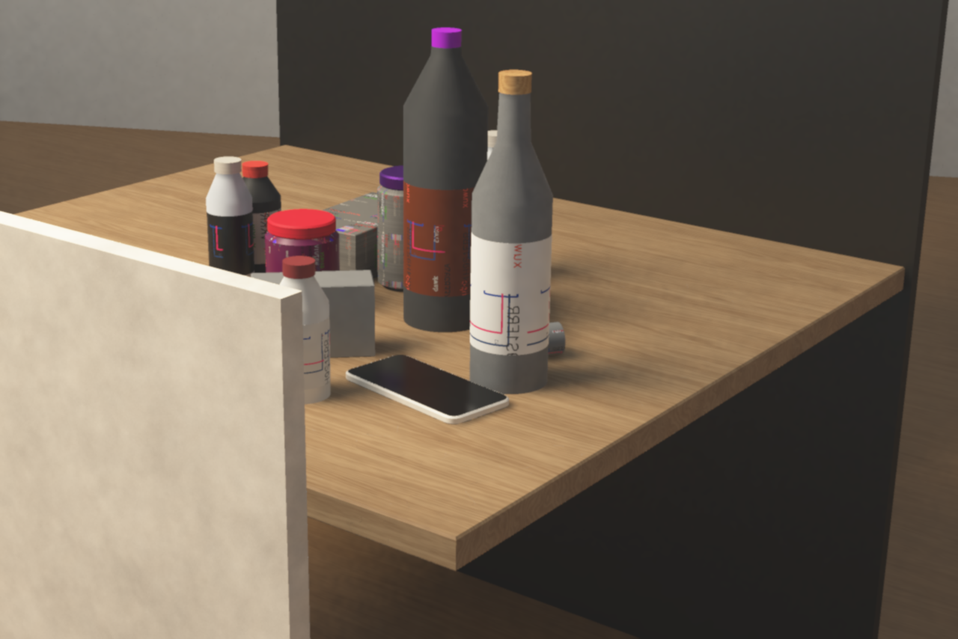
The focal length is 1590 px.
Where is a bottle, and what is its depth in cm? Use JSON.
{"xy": [441, 186], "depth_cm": 162.8}
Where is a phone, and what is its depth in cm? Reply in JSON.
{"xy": [427, 389], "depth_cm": 150.6}
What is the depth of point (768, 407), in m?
2.090
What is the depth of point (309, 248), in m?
1.695
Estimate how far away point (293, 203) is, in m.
2.161
